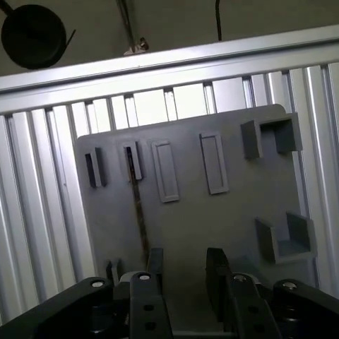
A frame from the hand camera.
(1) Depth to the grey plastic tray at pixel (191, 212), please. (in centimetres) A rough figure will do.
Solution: ~27 cm.
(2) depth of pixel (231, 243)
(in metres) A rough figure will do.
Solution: ~0.27 m.
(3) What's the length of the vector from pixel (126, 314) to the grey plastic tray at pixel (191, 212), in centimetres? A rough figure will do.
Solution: ~17 cm.
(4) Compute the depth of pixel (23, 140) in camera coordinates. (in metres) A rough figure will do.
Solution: ~0.27 m.
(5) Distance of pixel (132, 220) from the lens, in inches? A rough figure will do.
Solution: ~11 in.
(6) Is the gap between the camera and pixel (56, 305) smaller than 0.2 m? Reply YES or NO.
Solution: YES.
